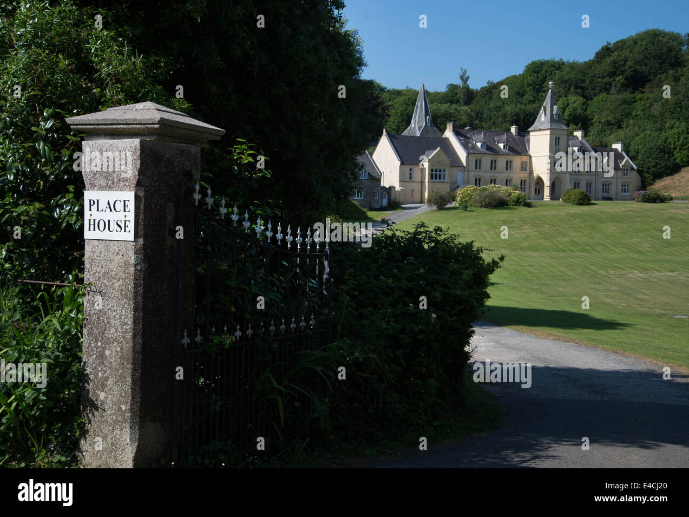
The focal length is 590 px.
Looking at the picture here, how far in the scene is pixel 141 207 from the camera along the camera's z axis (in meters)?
4.33

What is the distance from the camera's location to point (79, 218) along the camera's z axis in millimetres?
5672

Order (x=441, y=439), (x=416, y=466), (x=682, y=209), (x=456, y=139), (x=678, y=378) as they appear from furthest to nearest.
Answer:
(x=456, y=139) → (x=682, y=209) → (x=678, y=378) → (x=441, y=439) → (x=416, y=466)

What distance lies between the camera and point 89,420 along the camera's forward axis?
4478 millimetres

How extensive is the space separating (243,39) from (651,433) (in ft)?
23.8

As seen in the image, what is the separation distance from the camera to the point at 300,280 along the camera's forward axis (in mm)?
6233

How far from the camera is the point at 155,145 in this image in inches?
174

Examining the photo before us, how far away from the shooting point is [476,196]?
6283 cm

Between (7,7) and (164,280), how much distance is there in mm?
4956

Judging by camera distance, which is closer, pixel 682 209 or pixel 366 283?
pixel 366 283

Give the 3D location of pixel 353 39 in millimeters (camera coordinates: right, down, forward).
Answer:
(337, -8018, 21532)

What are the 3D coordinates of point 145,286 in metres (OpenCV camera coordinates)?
(-1.47, 0.20, 4.34)

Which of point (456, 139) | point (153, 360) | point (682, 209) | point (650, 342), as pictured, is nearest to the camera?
point (153, 360)

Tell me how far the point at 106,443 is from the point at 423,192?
7305 cm

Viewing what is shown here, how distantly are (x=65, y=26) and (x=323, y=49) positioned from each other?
4212 mm

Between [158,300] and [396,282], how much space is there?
387 cm

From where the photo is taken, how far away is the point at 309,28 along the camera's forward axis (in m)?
9.56

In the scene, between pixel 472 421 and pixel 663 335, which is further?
pixel 663 335

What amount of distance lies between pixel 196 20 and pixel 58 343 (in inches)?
188

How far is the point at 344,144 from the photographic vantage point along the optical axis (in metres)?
13.5

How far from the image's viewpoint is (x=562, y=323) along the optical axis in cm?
1863

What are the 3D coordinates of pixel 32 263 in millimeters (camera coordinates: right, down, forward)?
(-3135, 49, 5900)

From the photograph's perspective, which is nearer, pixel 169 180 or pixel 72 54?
pixel 169 180
